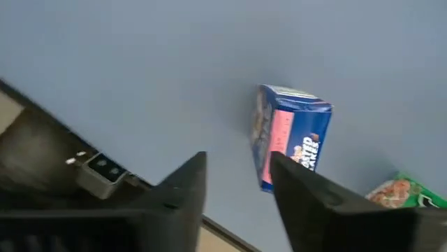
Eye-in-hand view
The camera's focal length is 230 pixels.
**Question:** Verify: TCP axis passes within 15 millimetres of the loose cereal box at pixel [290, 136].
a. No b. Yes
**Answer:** a

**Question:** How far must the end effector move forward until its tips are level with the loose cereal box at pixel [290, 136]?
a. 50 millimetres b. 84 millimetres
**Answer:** a

